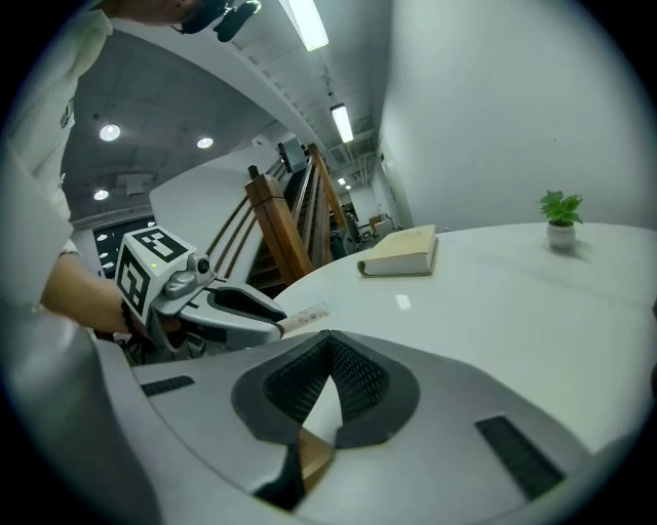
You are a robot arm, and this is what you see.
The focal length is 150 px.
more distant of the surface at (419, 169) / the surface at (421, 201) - The surface at (421, 201)
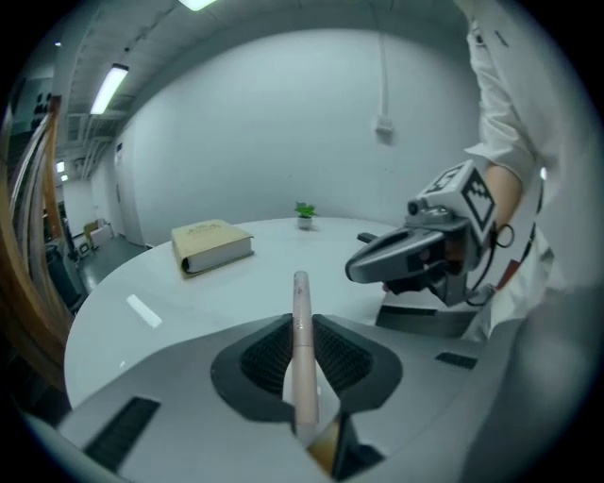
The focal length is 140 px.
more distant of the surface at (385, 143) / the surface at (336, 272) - The surface at (385, 143)
